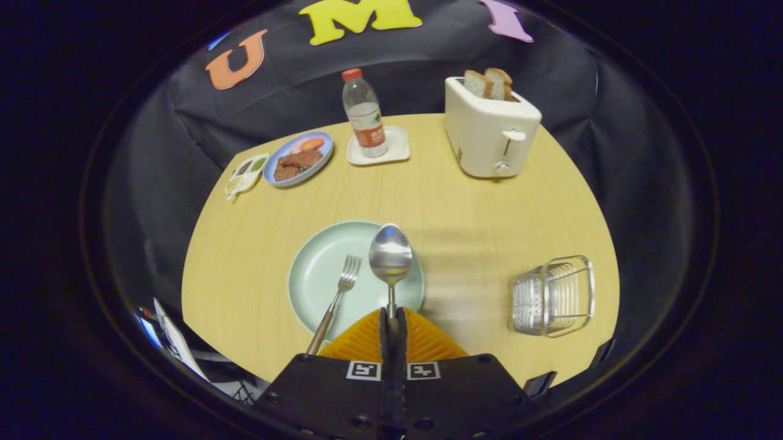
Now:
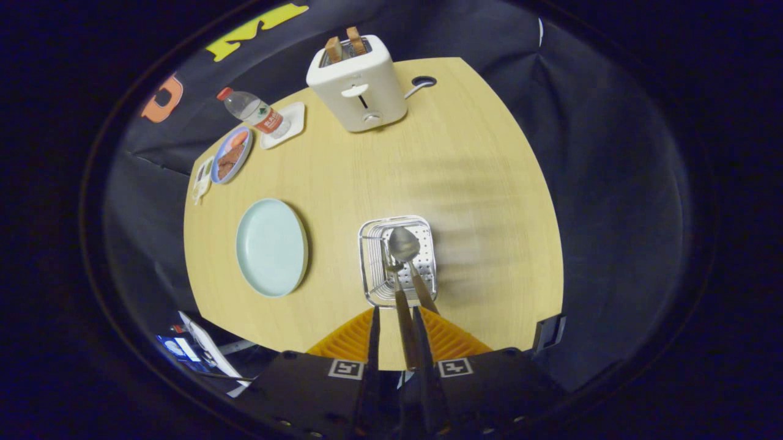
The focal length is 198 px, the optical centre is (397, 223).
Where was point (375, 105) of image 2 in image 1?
[512, 155]
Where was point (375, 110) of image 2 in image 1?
[508, 160]
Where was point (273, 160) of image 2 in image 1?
[363, 179]
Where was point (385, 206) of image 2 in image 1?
[509, 256]
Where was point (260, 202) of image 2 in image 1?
[352, 223]
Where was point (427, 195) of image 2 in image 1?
[542, 249]
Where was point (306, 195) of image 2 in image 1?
[417, 229]
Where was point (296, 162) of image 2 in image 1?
[400, 189]
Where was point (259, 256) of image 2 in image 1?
[323, 290]
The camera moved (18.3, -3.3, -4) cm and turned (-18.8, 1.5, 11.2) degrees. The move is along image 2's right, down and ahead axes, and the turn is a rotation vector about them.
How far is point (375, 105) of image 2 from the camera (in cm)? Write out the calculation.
Same point in image 1: (512, 155)
Lens distortion: too large to triangulate
Estimated depth ≈ 25.1 cm
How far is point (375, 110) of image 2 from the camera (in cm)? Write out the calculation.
Same point in image 1: (508, 160)
Lens distortion: too large to triangulate
Estimated depth ≈ 26.4 cm
